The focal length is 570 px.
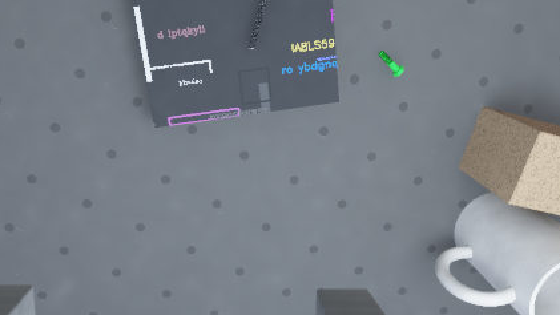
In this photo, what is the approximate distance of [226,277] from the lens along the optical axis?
18.24 inches

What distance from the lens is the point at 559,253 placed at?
14.85 inches

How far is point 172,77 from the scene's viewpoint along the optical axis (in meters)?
0.381

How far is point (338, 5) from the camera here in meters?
0.411

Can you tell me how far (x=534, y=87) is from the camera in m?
0.453

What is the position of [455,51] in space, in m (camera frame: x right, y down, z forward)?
(0.130, -0.079, 0.434)

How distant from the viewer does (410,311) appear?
1.638 ft

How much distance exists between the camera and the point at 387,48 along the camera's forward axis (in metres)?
0.426

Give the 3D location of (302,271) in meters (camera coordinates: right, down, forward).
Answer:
(0.019, 0.095, 0.472)

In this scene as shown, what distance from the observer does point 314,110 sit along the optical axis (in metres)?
0.432

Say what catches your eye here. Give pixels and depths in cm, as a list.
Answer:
- box (546, 166): 38.6 cm
- mug (527, 261): 38.9 cm
- book (217, 23): 37.5 cm
- bolt (260, 13): 37.2 cm
